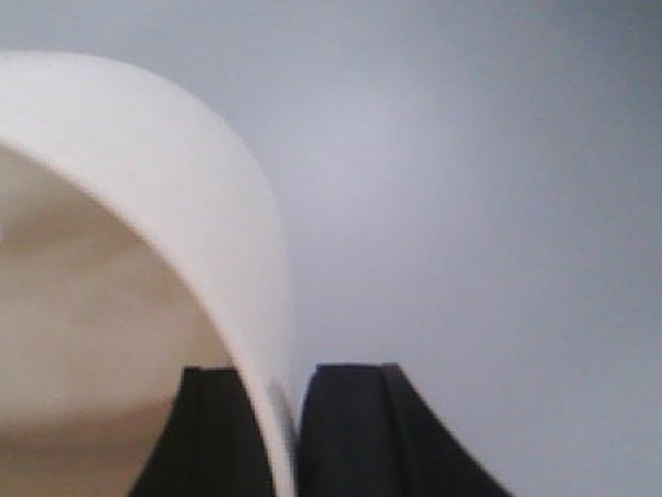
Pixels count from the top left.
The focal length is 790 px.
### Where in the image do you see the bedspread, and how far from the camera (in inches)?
I can't find the bedspread in this picture.

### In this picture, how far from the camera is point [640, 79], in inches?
The camera is separated from point [640, 79] by 49.3 in.

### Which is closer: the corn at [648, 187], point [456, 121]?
I can't see the corn here.

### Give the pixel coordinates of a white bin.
[100, 170]

